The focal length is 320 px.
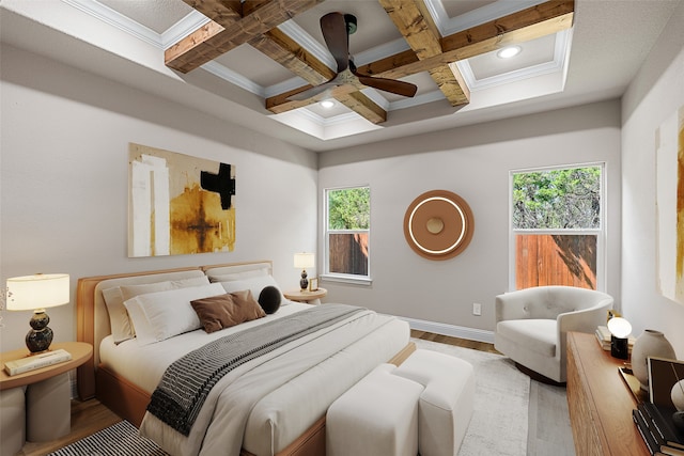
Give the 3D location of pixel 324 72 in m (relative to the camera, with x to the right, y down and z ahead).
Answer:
(-0.17, -1.48, 3.02)

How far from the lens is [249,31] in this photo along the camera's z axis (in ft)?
7.48

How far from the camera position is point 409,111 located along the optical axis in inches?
158

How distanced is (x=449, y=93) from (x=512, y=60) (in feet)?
2.05

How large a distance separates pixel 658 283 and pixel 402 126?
295 cm

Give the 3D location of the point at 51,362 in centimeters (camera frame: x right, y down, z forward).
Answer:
(-190, 88, 208)

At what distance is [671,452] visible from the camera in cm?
107

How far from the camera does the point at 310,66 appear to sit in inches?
112

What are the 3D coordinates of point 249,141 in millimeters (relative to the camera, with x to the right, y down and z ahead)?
(-1233, -1155, 4238)

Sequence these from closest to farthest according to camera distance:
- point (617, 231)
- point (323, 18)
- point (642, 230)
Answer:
point (323, 18)
point (642, 230)
point (617, 231)

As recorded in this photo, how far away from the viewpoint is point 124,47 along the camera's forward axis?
254 cm

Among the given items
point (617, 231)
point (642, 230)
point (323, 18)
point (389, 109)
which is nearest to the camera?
point (323, 18)

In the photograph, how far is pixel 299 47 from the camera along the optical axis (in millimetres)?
2715

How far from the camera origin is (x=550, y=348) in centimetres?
279

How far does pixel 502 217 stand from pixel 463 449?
2.66 m

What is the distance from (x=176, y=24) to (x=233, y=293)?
7.79 ft

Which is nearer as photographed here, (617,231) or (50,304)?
(50,304)

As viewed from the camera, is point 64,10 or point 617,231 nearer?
point 64,10

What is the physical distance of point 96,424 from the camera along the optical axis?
2316mm

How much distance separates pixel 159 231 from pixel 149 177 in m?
0.54

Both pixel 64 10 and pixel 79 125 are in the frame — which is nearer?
pixel 64 10

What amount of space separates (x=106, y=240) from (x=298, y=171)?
2790 mm

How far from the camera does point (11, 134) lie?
93.4 inches
